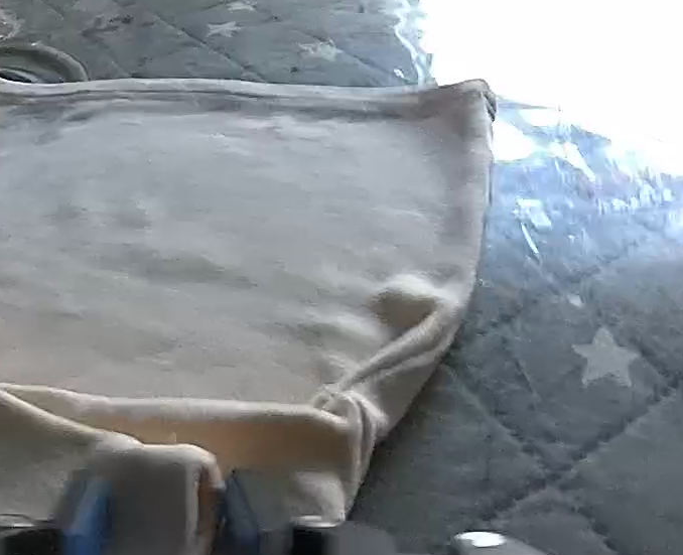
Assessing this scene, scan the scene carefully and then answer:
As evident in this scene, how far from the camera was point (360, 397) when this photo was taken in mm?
191

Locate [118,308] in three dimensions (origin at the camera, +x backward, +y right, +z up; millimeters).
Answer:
(-239, -73, -10)

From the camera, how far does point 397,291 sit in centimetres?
23.7

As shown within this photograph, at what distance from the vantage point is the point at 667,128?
335 millimetres

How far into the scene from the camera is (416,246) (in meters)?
0.259

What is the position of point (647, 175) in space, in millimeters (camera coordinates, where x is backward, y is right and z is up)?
(-302, 133, 43)

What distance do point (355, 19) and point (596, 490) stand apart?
33.6cm

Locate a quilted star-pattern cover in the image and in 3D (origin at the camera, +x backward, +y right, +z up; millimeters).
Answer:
(666, 334), at (-230, 108, -17)

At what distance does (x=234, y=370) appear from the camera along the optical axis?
216mm

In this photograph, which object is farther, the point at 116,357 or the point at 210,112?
the point at 210,112

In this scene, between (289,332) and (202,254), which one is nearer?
(289,332)

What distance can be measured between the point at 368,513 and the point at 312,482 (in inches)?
0.83

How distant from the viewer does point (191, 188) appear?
293 mm

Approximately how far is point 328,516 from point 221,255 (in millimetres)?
121

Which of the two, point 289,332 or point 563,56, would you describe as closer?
point 289,332

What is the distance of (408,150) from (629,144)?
0.349 feet

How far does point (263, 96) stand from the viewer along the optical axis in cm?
35.5

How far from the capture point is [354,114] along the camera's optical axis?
33.8 centimetres
